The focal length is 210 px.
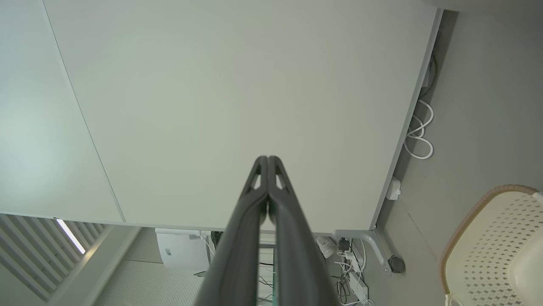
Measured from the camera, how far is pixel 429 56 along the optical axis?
60.7 centimetres

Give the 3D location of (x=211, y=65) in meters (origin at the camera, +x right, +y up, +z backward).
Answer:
(-0.180, 0.271, -0.645)

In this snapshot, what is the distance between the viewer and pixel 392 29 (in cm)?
57.8

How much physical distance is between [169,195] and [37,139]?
0.567m

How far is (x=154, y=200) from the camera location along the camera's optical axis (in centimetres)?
93.2

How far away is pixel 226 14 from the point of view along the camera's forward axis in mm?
577

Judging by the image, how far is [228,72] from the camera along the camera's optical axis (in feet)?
2.149

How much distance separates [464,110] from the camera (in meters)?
0.558

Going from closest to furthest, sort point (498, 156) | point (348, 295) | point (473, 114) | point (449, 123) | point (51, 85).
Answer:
point (498, 156), point (473, 114), point (449, 123), point (51, 85), point (348, 295)

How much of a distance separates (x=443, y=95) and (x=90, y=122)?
4.013 ft

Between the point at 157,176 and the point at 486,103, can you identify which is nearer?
the point at 486,103

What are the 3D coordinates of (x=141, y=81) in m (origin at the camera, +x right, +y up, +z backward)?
(-0.422, 0.233, -0.674)

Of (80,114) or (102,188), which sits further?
(102,188)

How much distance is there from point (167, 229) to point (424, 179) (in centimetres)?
118.8

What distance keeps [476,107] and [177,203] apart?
1.106m

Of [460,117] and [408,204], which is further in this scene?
[408,204]

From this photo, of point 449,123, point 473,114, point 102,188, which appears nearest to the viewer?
point 473,114

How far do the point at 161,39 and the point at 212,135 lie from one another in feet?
1.106

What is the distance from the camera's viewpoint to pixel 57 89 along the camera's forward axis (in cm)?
69.2

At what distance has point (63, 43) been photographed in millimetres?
619

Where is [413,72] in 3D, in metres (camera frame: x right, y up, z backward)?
(0.448, 0.248, -0.629)

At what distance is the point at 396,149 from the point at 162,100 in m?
0.854

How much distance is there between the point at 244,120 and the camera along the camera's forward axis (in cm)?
73.0
